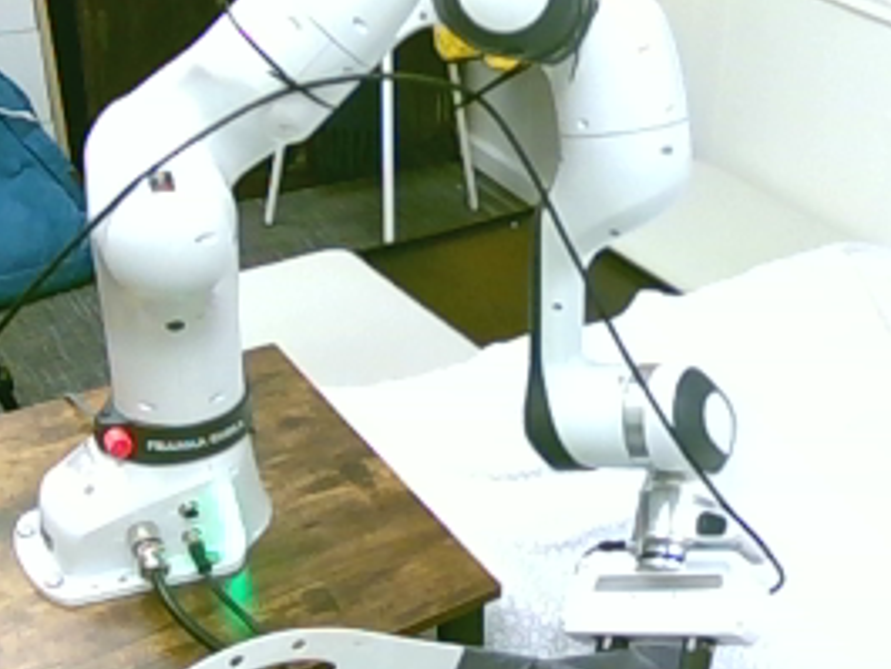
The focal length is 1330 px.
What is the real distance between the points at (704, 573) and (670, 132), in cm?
38.0
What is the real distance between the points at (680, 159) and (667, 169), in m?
0.018
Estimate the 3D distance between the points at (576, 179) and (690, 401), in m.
0.211
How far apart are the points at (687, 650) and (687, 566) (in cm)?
7.4
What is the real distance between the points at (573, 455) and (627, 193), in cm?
24.6
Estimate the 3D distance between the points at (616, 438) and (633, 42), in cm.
33.5
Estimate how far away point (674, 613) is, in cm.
114.9
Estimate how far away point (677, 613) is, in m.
1.147
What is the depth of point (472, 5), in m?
0.968
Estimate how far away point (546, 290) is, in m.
1.148
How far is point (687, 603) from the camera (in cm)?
114.6
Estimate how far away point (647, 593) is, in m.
1.177
